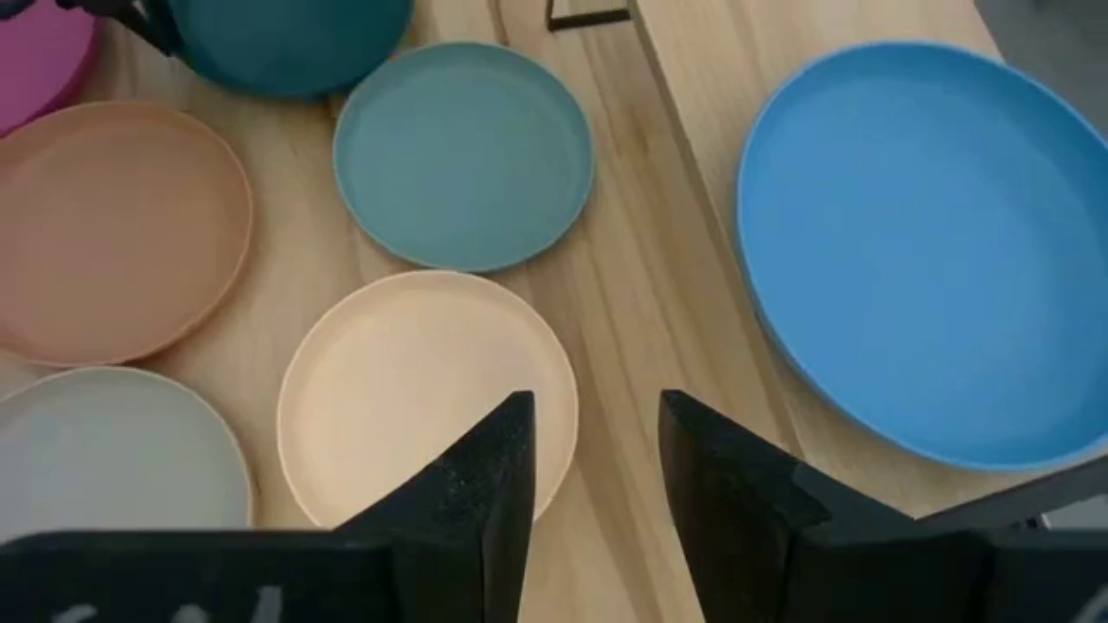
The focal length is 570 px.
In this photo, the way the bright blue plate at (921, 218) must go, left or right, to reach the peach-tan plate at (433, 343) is left.
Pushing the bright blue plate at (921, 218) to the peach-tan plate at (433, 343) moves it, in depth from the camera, farther
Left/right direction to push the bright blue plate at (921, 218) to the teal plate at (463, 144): left.
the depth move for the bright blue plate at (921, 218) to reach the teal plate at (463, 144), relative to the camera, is farther
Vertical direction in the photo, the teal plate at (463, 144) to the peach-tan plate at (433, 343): down.
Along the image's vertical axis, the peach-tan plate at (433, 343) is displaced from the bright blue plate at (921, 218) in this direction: down.
